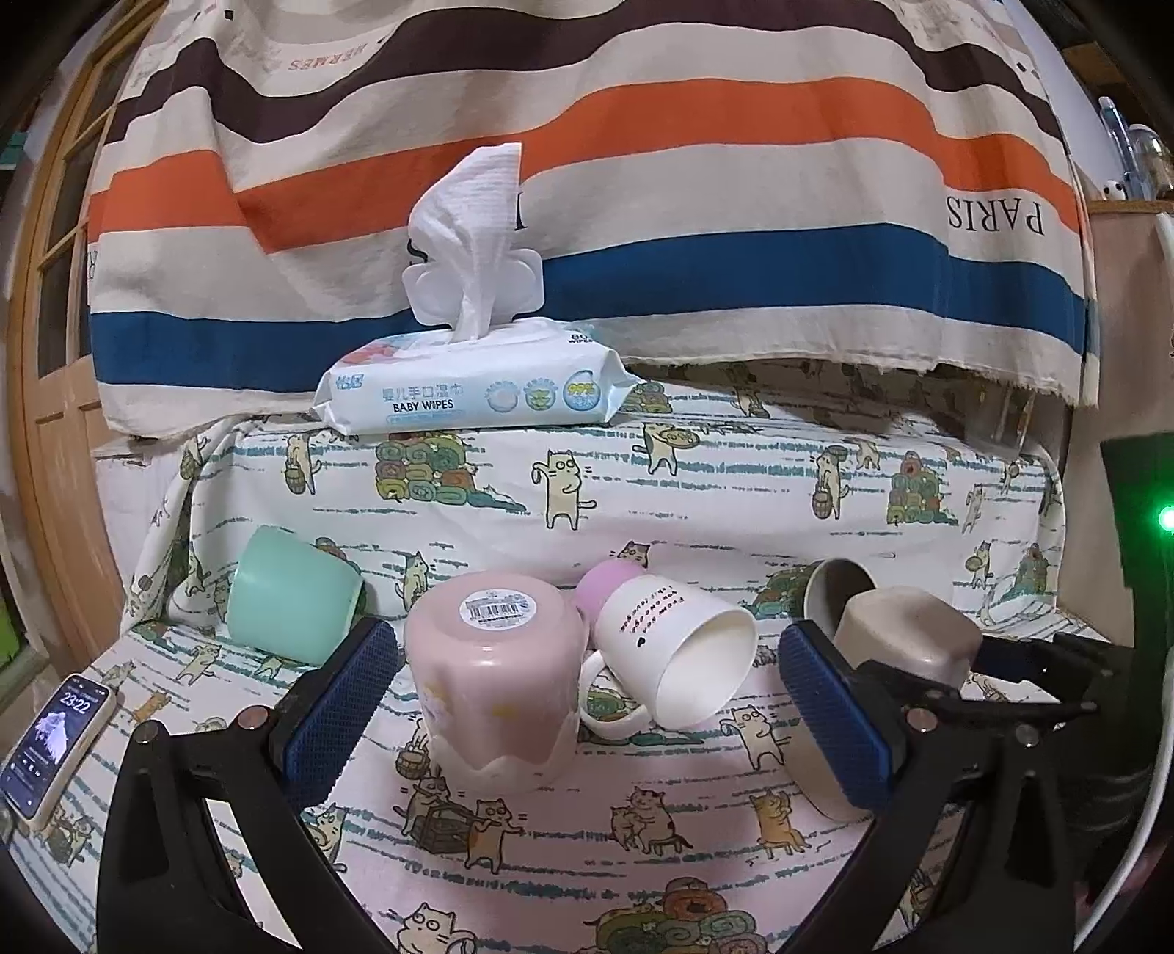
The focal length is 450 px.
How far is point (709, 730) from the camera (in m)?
0.23
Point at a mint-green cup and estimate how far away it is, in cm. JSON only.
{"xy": [291, 597], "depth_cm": 24.9}
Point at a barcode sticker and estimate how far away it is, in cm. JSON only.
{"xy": [486, 607], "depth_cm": 19.5}
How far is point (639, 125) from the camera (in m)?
0.26
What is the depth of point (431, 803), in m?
0.17
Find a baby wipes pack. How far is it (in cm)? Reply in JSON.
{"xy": [491, 369], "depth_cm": 26.8}
